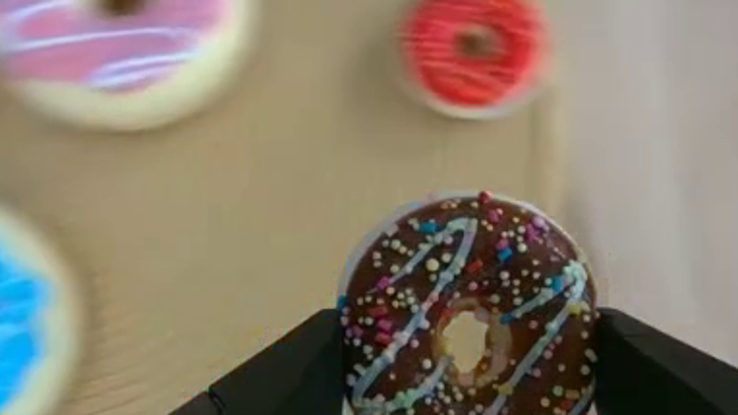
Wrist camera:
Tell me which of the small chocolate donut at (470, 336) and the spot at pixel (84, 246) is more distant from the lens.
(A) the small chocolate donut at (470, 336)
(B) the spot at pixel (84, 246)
(B)
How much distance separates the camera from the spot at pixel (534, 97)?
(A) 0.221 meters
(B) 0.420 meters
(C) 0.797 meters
(A)
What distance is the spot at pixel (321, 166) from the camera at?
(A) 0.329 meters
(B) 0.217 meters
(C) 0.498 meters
(B)
